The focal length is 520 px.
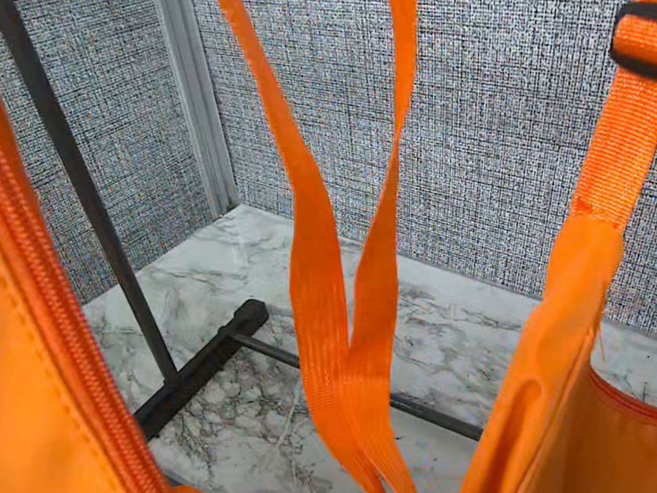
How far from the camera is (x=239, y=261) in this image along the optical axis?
86.5 centimetres

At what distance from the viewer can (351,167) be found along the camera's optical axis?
0.841 m

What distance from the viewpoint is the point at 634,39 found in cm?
18.0

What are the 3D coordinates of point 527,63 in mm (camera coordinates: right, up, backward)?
(233, 194, -605)

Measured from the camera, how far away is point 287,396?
610 mm

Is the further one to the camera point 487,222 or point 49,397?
point 487,222

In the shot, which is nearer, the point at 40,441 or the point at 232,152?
the point at 40,441

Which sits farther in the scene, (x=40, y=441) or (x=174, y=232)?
(x=174, y=232)

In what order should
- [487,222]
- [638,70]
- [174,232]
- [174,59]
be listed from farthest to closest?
[174,232] → [174,59] → [487,222] → [638,70]

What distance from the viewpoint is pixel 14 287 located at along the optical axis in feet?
0.418

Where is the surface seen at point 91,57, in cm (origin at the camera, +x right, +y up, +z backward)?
(-33.0, 24.2, -82.9)

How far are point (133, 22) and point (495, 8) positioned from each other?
1.782 feet

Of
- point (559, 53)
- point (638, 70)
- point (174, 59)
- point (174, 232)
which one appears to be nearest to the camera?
point (638, 70)

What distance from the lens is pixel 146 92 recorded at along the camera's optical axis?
90.5 centimetres

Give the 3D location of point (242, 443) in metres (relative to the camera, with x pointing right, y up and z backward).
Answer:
(-0.092, -0.202, -0.563)

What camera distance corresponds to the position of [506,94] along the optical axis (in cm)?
63.8

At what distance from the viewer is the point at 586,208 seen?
0.205m

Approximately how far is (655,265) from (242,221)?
0.663 m

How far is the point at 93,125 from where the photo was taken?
852 mm

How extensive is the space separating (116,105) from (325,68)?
1.078ft

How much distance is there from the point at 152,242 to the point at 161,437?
0.451 metres

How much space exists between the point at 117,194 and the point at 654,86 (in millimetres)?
850
